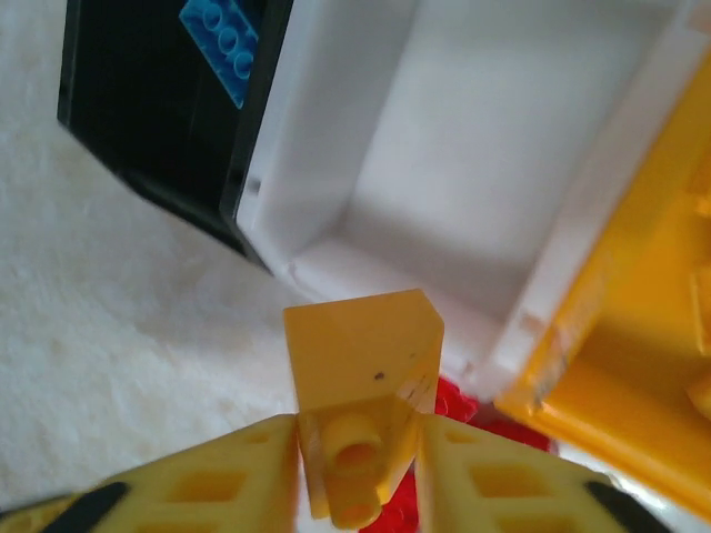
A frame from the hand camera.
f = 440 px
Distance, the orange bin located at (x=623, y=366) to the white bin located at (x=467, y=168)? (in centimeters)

11.5 cm

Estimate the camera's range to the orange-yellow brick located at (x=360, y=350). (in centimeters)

8.6 cm

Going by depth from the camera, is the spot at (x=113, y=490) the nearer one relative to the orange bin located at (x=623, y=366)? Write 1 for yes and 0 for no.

1

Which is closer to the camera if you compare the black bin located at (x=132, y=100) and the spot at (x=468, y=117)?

The spot at (x=468, y=117)

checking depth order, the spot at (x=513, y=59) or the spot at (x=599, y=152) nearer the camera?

The spot at (x=599, y=152)

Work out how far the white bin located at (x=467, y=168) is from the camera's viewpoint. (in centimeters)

21.0 cm

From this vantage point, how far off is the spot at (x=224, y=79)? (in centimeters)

23.5 cm

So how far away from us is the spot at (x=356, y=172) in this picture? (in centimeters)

23.2 cm

